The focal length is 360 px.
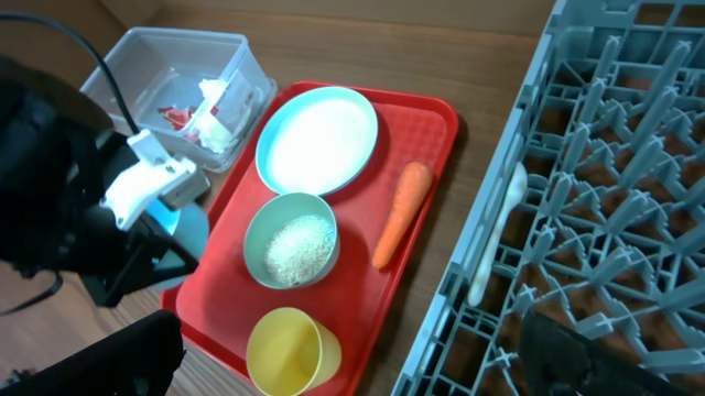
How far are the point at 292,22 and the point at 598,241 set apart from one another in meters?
0.61

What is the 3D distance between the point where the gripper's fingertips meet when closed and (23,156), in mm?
230

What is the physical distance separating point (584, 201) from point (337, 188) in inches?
10.73

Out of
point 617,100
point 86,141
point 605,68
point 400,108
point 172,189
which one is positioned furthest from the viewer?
point 400,108

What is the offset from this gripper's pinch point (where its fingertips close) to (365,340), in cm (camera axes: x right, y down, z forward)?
(1.8, 11.7, 28.4)

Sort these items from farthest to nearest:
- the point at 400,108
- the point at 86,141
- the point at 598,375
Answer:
the point at 400,108
the point at 86,141
the point at 598,375

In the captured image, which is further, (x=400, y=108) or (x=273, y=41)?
(x=273, y=41)

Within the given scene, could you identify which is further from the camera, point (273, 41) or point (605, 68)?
point (273, 41)

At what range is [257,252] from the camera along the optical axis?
0.44 m

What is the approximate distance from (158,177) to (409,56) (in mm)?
405

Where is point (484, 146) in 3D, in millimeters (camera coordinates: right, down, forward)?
(165, -61, 434)

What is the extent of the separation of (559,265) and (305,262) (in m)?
0.27

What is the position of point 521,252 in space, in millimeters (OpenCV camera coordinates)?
(172, 55, 355)

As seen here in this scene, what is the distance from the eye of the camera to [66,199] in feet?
0.81

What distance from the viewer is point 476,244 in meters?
0.32

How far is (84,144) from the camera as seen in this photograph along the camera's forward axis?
23.3 centimetres

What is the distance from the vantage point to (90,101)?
10.28 inches

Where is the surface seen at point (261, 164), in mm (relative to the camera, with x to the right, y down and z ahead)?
(-127, -48, 520)

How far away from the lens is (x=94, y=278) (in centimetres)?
27.4

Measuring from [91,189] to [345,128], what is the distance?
1.068 ft

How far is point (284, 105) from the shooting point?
0.58m

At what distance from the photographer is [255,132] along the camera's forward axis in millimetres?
565

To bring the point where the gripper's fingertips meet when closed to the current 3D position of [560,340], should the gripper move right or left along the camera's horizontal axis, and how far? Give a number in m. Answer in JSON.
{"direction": "right", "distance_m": 0.047}

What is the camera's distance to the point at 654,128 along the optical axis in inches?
13.38

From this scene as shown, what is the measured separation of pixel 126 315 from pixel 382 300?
0.37 meters

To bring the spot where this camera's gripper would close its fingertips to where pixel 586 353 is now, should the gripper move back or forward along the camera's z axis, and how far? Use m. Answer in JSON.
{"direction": "back", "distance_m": 0.025}

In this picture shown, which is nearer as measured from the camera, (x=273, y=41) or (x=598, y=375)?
(x=598, y=375)
